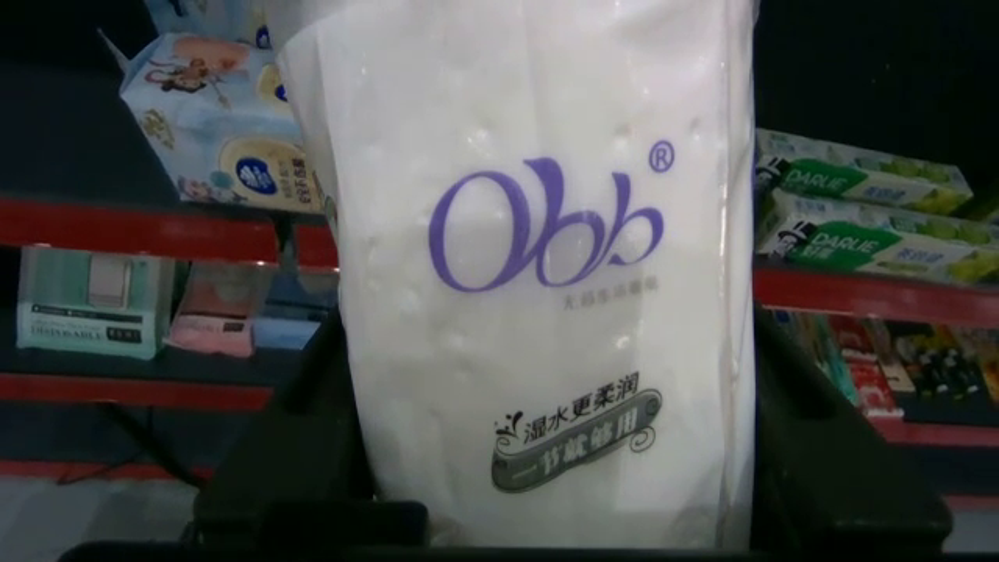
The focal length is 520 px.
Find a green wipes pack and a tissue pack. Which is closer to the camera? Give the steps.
Green wipes pack: at (831, 234), depth ≈ 44.8 cm
Tissue pack: at (203, 88), depth ≈ 33.4 cm
Compare the depths: 33.4 < 44.8
Closer to the camera: tissue pack
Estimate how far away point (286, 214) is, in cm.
40.9
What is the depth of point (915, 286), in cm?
48.6
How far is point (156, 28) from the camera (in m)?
0.471
